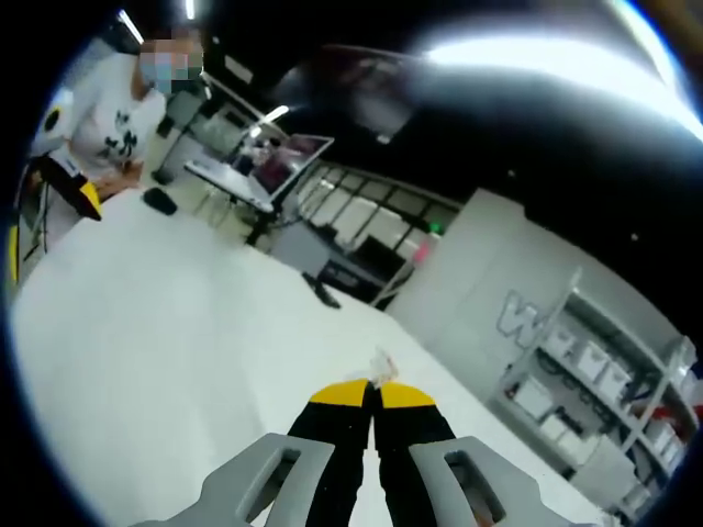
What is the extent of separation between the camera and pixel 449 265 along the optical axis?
2.726m

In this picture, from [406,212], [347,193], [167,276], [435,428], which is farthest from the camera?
[347,193]

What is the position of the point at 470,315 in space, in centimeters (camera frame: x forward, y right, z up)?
(242.7, 119.4, -47.7)

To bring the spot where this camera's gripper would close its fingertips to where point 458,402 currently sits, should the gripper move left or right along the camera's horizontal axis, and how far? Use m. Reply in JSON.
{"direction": "right", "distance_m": 0.289}

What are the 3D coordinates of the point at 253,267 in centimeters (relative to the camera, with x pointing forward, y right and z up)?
(52.6, -27.7, 1.6)

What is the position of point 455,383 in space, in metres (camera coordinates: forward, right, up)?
(0.804, 0.357, -0.438)

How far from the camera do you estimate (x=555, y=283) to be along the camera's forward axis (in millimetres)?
2004

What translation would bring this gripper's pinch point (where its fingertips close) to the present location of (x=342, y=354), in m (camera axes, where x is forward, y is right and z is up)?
(0.337, -0.060, -0.113)

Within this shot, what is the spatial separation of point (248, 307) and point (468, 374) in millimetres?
1182

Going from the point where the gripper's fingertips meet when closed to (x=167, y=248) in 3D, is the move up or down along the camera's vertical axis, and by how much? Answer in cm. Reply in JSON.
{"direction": "up", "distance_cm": 10.0}

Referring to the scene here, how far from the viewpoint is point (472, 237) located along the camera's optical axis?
2686mm

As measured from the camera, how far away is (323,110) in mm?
550

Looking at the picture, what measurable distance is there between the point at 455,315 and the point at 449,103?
2495mm

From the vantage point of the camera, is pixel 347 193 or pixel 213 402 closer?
pixel 213 402

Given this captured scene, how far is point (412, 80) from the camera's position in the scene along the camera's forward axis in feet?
1.571

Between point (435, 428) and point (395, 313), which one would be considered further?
point (395, 313)

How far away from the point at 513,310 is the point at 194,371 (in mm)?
2738

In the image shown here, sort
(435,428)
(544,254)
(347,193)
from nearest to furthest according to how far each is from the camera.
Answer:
(435,428)
(544,254)
(347,193)

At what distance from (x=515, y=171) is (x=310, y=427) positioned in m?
3.071

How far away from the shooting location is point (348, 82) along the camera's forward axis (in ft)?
1.748

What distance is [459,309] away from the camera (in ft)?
8.244

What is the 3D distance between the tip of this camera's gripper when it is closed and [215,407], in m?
0.176

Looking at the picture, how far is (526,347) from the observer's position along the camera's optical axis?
6.498 feet

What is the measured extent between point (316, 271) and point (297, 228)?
0.715m

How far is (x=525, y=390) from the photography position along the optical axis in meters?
1.544

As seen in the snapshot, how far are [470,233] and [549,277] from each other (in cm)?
116.1

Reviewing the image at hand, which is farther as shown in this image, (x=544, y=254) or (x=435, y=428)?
(x=544, y=254)
